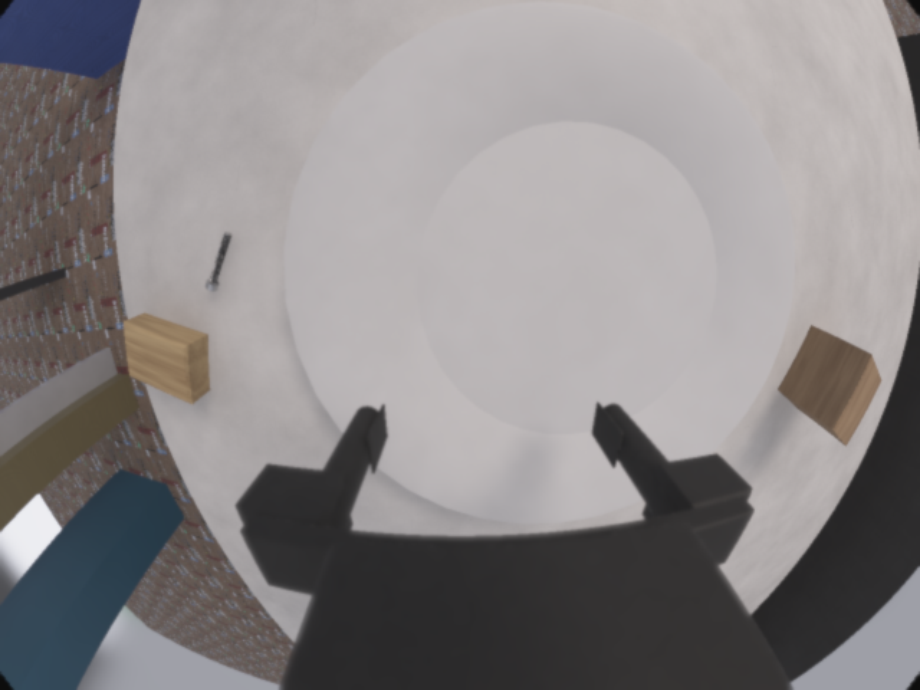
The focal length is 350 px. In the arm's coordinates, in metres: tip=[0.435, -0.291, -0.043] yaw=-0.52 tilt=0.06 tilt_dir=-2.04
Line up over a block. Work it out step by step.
Block: at (168, 357)
Going straight down, the gripper lands at: (486, 381)
Gap right in the image ≈ -0.140 m
Gap up in the image ≈ 0.015 m
Image right, in the arm's axes = (cos(yaw), sin(yaw)) = (cos(-0.52), sin(-0.52)) = (0.868, -0.497)
Image up, in the arm's axes = (-sin(yaw), cos(yaw)) = (0.497, 0.868)
Move = gap right × image right + gap up × image up = -0.140 × (0.868, -0.497) + 0.015 × (0.497, 0.868) = (-0.114, 0.083) m
Target = tip + move = (0.435, -0.291) + (-0.114, 0.083) = (0.321, -0.208) m
Distance to move = √((-0.114)² + 0.083²) = 0.141 m
Lined up already (within 0.02 m)? 0.141 ≥ 0.02, so no
